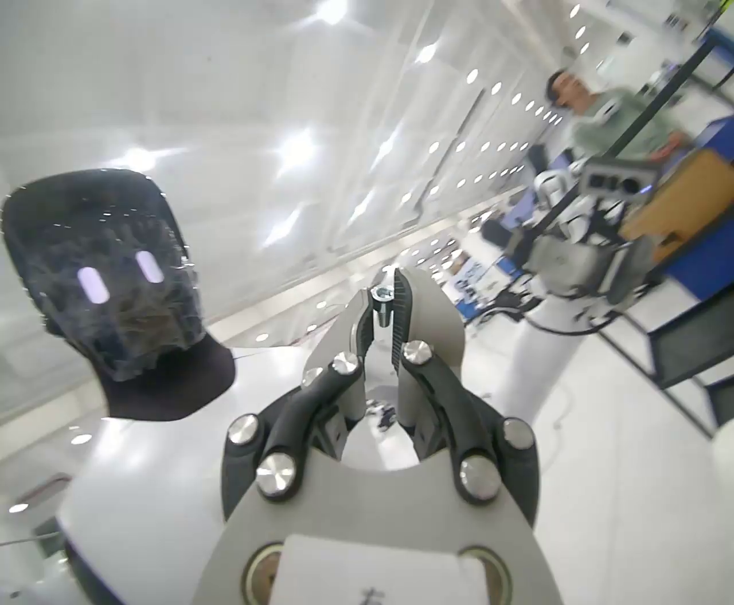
> Is the point at (377,50) further away from the camera than the small silver bolt at (380,306)? True or false?
true
> What's the depth to the point at (232,319)?
4.9 m
> Is distance camera to the point at (589,192) smaller than 0.13 m? True or false?
false
> What's the distance to the point at (348,23) from the camera position?
3.0 m
> Of the point at (311,209) and the point at (203,20), which sits deeper in the scene?
the point at (311,209)
> Give me the range from the camera to the point at (143,15).
1.9 m
